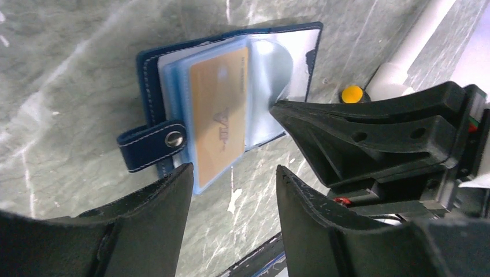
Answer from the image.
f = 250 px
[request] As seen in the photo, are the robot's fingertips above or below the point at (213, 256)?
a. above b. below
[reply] a
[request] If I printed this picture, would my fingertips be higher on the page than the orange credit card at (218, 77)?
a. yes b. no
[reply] b
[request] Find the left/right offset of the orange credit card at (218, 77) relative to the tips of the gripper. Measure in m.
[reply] Left by 0.010 meters
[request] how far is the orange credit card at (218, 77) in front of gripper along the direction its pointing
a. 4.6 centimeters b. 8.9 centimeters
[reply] a
